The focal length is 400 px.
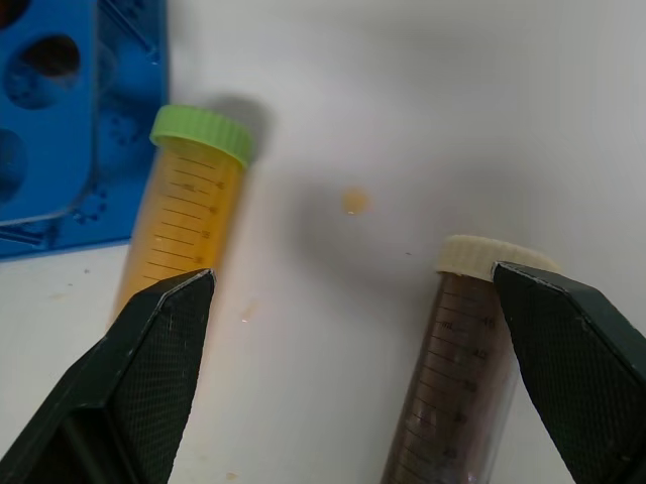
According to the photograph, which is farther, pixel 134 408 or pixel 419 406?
pixel 419 406

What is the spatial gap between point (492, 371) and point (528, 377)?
0.085ft

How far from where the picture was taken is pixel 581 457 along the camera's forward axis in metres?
0.067

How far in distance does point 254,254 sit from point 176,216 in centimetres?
3.3

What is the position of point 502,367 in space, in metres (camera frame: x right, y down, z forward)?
(0.050, 0.035, 0.109)

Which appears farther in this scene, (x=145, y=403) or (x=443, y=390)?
(x=443, y=390)

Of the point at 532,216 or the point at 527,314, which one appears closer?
the point at 527,314

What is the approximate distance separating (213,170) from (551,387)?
11.3cm

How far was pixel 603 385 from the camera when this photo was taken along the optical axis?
0.062 metres

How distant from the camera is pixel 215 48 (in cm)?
16.7

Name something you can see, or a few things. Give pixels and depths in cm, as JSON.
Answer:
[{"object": "brown tube", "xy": [459, 378], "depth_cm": 11.1}]

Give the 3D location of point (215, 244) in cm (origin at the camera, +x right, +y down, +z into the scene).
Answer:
(-3.6, 0.1, 13.8)

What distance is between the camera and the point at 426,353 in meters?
0.120

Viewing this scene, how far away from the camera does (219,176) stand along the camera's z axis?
13.7cm

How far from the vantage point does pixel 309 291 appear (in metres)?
0.146

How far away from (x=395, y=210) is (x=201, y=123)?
0.073 meters

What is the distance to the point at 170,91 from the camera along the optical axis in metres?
0.167

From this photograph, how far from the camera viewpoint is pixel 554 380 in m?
0.074
